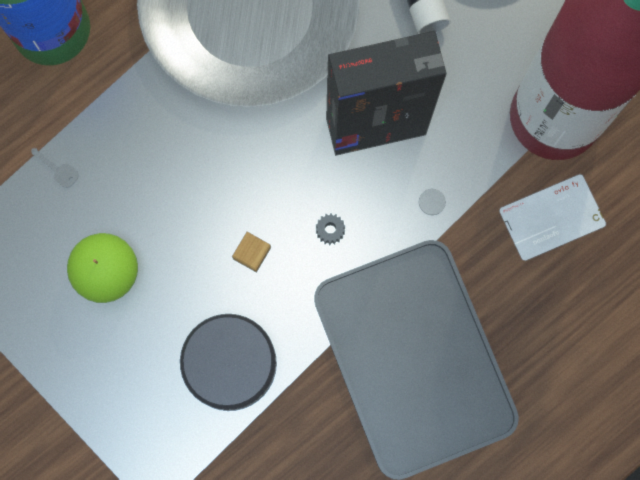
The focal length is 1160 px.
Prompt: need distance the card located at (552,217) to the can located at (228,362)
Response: About 32.9 centimeters, straight-line.

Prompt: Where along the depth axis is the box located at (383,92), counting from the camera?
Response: The camera is 93.3 centimeters from the box located at (383,92).

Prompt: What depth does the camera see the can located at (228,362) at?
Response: 102.1 centimeters, roughly.

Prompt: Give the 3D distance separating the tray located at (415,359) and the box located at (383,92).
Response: That's roughly 26.0 centimeters.

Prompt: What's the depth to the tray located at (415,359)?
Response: 105.4 centimeters.

